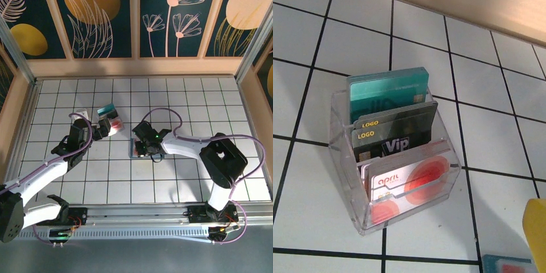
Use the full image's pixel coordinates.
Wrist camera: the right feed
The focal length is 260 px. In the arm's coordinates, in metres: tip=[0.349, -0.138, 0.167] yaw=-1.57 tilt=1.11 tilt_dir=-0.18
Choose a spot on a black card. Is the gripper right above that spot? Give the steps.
Black card: at (399, 132)
Going straight down, the gripper lands at: (329, 261)
Offset right in the picture ≈ 0.042 m
Offset up in the picture ≈ 0.103 m
Picture right, in the arm's axes = (cos(yaw), sin(yaw)) = (cos(-1.57), sin(-1.57)) = (0.001, -1.000)
Picture up, in the arm's axes = (-sin(yaw), cos(yaw)) = (1.000, 0.001)
Move = offset right * picture right + offset up * picture up = 0.042 * (0.001, -1.000) + 0.103 * (1.000, 0.001) = (0.103, -0.042) m
Target = tip + move = (0.349, -0.138) + (0.103, -0.042) = (0.452, -0.180) m
Length of the move = sqrt(0.103^2 + (-0.042)^2) = 0.111 m
Lined up (within 0.02 m)? 0.111 >= 0.02, so no
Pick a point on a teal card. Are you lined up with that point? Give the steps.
Teal card: at (389, 92)
Going straight down, the gripper lands at: (329, 261)
Offset right in the picture ≈ 0.027 m
Offset up in the picture ≈ 0.135 m
Picture right, in the arm's axes = (cos(yaw), sin(yaw)) = (cos(-1.57), sin(-1.57)) = (0.001, -1.000)
Picture up, in the arm's axes = (-sin(yaw), cos(yaw)) = (1.000, 0.001)
Move = offset right * picture right + offset up * picture up = 0.027 * (0.001, -1.000) + 0.135 * (1.000, 0.001) = (0.135, -0.027) m
Target = tip + move = (0.349, -0.138) + (0.135, -0.027) = (0.484, -0.165) m
Length of the move = sqrt(0.135^2 + (-0.027)^2) = 0.138 m
Lined up (within 0.02 m)? 0.138 >= 0.02, so no
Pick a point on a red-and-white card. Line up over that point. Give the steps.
Red-and-white card: at (409, 178)
Going straight down, the gripper lands at: (329, 261)
Offset right in the picture ≈ 0.055 m
Offset up in the picture ≈ 0.063 m
Picture right, in the arm's axes = (cos(yaw), sin(yaw)) = (cos(-1.57), sin(-1.57)) = (0.001, -1.000)
Picture up, in the arm's axes = (-sin(yaw), cos(yaw)) = (1.000, 0.001)
Move = offset right * picture right + offset up * picture up = 0.055 * (0.001, -1.000) + 0.063 * (1.000, 0.001) = (0.063, -0.055) m
Target = tip + move = (0.349, -0.138) + (0.063, -0.055) = (0.412, -0.193) m
Length of the move = sqrt(0.063^2 + (-0.055)^2) = 0.084 m
Already lined up (within 0.02 m)? 0.084 >= 0.02, so no
